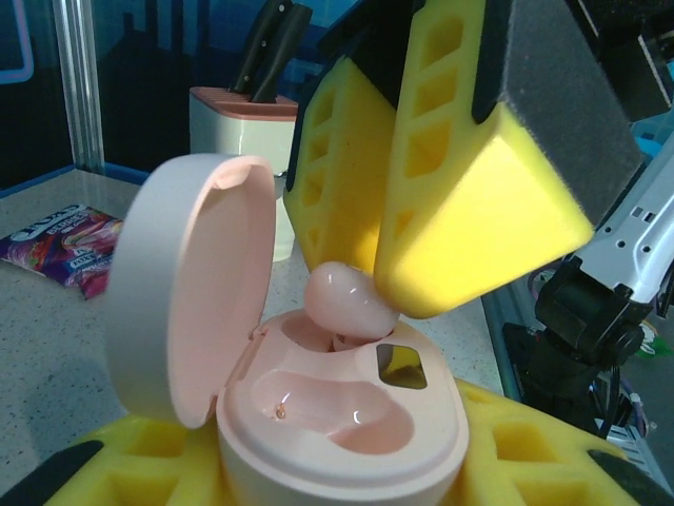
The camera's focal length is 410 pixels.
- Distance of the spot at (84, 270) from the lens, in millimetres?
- 440mm
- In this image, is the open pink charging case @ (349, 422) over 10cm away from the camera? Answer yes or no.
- no
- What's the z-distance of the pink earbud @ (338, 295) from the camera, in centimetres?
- 7.8cm
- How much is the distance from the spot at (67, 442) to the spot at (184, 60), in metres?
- 0.584m
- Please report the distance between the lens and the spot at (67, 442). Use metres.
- 0.306m
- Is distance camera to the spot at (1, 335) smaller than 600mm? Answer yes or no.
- yes
